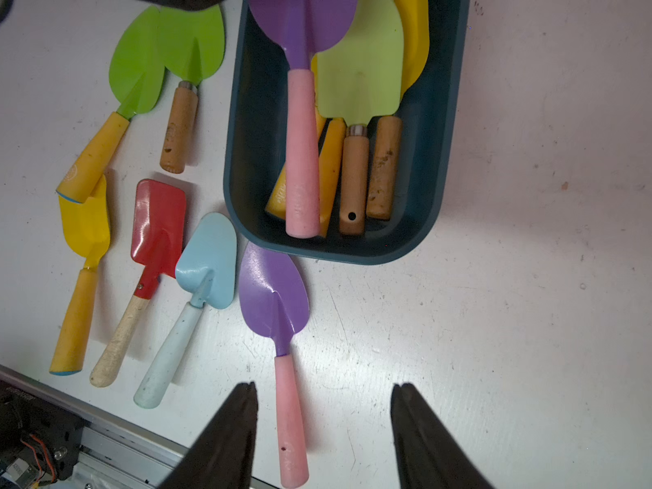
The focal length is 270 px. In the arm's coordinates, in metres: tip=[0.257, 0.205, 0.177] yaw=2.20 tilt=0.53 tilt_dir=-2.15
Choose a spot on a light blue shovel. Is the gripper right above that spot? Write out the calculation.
Light blue shovel: pixel (205, 263)
Going straight down, the gripper lands at: (368, 307)
Offset right in the picture ≈ -0.168 m
Offset up in the picture ≈ 0.037 m
Picture right, in the arm's axes = (cos(yaw), sin(yaw)) = (cos(2.20), sin(2.20)) = (-0.589, 0.808)
Picture up, in the arm's axes = (-sin(yaw), cos(yaw)) = (-0.808, -0.589)
Move = offset right · picture right + offset up · picture up = -0.168 · (-0.589, 0.808) + 0.037 · (-0.808, -0.589) = (0.069, -0.158) m
Target = tip + move = (0.257, 0.205) + (0.069, -0.158) = (0.326, 0.047) m
Distance to move = √(0.069² + (-0.158)²) = 0.172 m
Lined up (within 0.02 m)? 0.172 ≥ 0.02, so no
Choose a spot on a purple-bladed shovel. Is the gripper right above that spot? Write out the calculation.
Purple-bladed shovel: pixel (306, 26)
Going straight down, the gripper lands at: (368, 307)
Offset right in the picture ≈ -0.033 m
Offset up in the picture ≈ 0.185 m
Picture right, in the arm's axes = (cos(yaw), sin(yaw)) = (cos(2.20), sin(2.20)) = (-0.589, 0.808)
Picture up, in the arm's axes = (-sin(yaw), cos(yaw)) = (-0.808, -0.589)
Move = offset right · picture right + offset up · picture up = -0.033 · (-0.589, 0.808) + 0.185 · (-0.808, -0.589) = (-0.130, -0.136) m
Target = tip + move = (0.257, 0.205) + (-0.130, -0.136) = (0.127, 0.069) m
Distance to move = √((-0.130)² + (-0.136)²) = 0.188 m
Lined up (within 0.02 m)? 0.188 ≥ 0.02, so no
